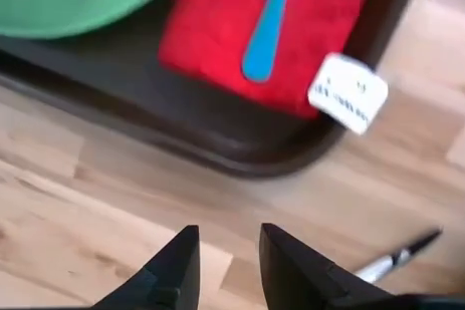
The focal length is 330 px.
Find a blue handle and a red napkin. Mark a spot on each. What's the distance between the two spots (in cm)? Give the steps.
Blue handle: pixel (258, 60), depth ≈ 22.0 cm
Red napkin: pixel (212, 24), depth ≈ 21.9 cm
Gap in the image plane ≈ 4.0 cm
Depth gap = 22.0 − 21.9 = 0.1 cm
Straight-line distance = √(gap in the image plane² + depth gap²) = √(4.0² + 0.1²) = 4.0 cm
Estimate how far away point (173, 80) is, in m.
0.240
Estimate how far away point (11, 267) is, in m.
0.283
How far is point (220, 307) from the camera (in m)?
0.278
